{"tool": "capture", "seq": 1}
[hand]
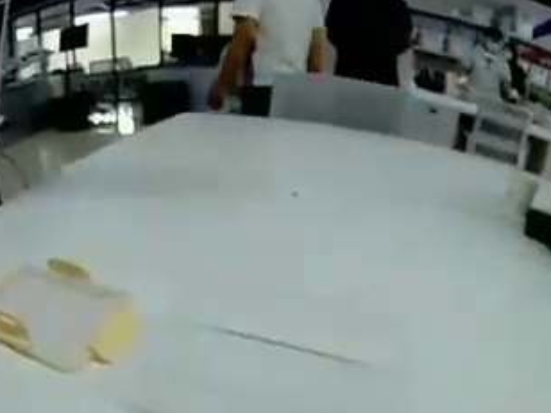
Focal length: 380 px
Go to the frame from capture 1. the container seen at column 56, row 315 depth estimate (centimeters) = 31.7
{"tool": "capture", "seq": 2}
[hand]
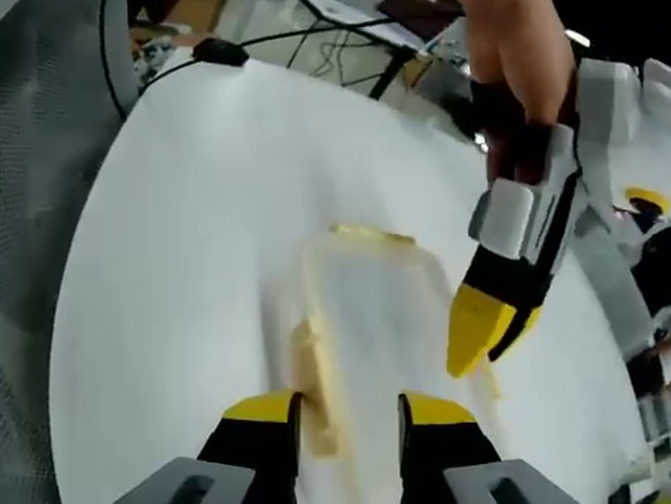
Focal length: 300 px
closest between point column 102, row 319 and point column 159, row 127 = point column 102, row 319
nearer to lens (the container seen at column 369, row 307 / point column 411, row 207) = container seen at column 369, row 307
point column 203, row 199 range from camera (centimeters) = 23.4
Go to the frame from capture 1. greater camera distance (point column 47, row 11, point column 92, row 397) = point column 47, row 11
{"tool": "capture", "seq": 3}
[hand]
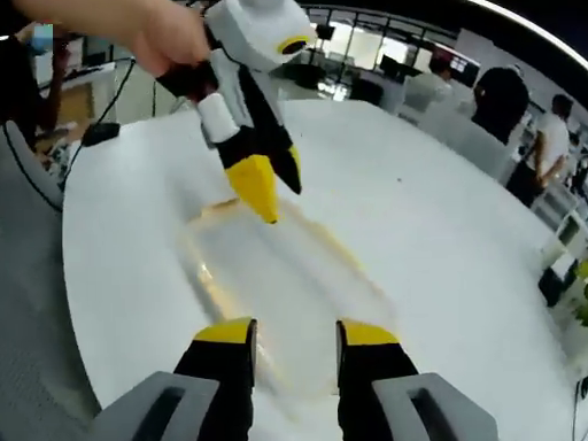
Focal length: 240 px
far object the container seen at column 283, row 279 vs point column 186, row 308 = container seen at column 283, row 279
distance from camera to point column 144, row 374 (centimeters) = 14.7
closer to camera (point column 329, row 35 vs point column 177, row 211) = point column 177, row 211
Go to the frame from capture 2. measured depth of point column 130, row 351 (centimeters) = 14.1
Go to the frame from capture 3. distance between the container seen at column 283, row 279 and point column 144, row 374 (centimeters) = 17.2
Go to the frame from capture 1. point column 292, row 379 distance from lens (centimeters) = 27.5
